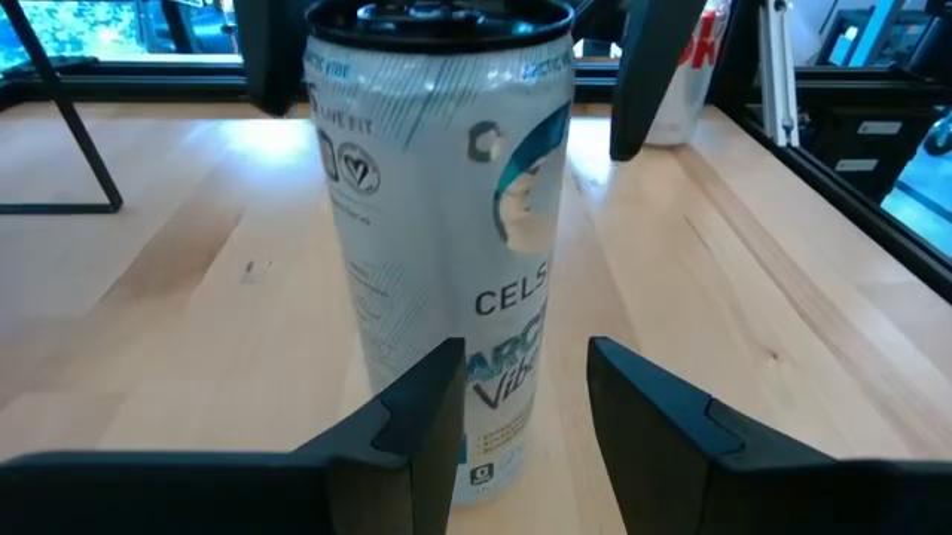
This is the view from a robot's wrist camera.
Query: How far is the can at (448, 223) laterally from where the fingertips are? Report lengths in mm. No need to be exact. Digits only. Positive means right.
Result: -16
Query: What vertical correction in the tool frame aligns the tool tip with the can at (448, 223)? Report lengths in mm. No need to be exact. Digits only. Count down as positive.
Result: -31
